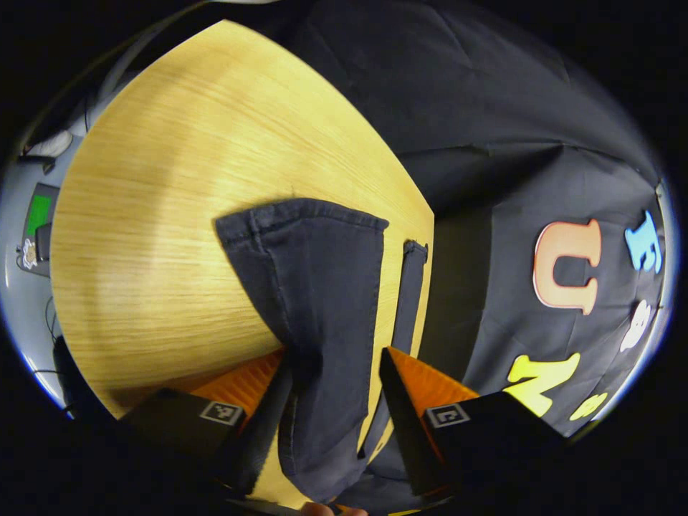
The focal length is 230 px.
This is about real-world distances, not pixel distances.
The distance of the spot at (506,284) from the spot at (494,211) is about 22.8 centimeters.
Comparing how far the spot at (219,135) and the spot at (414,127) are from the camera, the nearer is the spot at (219,135).
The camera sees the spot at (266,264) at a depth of 10.6 centimeters.
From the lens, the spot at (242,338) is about 10.1 centimeters away.
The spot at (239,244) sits 9.4 centimeters from the camera.
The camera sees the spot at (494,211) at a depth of 51.8 centimeters.
